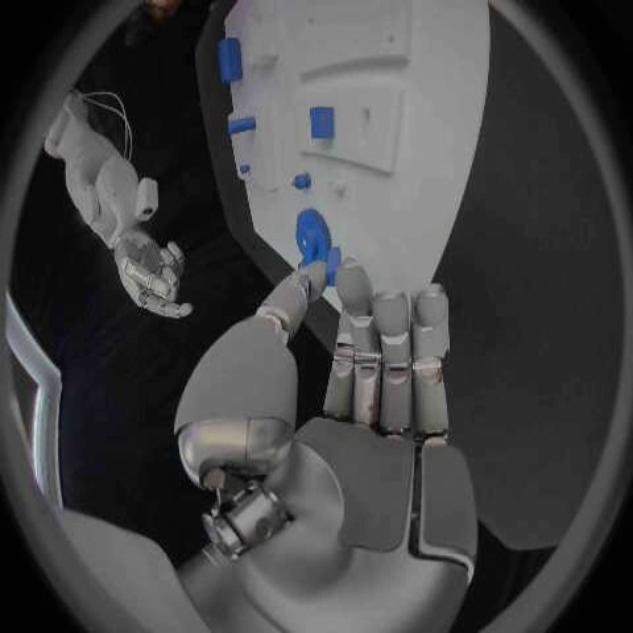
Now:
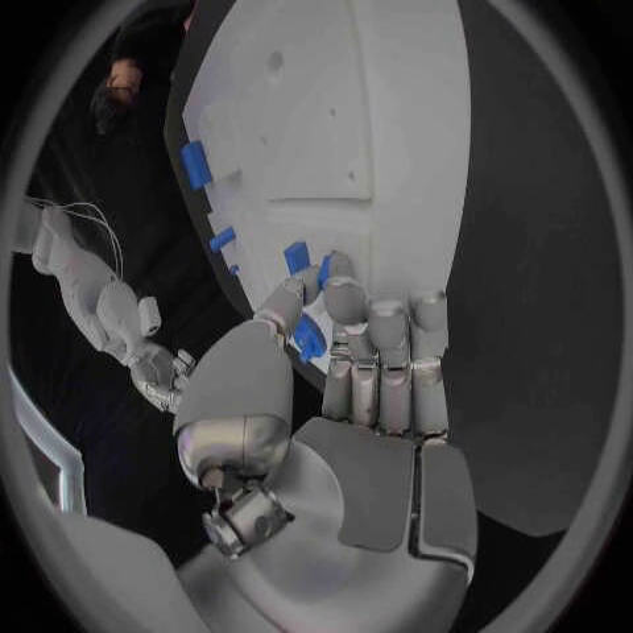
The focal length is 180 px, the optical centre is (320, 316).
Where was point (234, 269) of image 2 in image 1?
[244, 170]
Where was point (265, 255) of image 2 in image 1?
[283, 144]
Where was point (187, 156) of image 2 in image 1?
[222, 49]
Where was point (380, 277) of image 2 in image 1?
[408, 145]
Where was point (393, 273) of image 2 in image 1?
[423, 140]
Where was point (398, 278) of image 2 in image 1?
[428, 145]
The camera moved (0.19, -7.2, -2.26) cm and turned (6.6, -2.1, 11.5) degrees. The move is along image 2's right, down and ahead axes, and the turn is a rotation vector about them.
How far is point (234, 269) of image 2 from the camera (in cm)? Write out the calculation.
In image 1: (244, 170)
Lens distortion: too large to triangulate
Depth by eye: about 29.2 cm
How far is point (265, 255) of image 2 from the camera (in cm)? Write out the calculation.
In image 1: (283, 144)
Lens distortion: too large to triangulate
Depth by eye: about 22.3 cm
